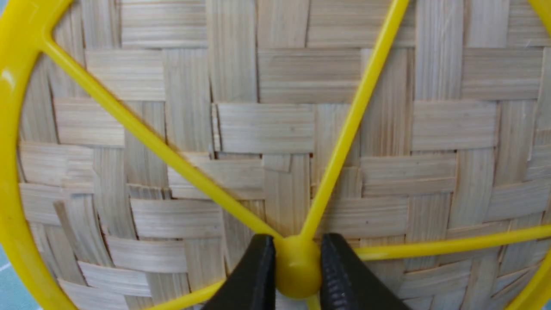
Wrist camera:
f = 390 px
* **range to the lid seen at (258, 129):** 0.11 m
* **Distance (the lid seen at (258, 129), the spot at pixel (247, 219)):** 0.03 m
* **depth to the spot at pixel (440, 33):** 0.11 m
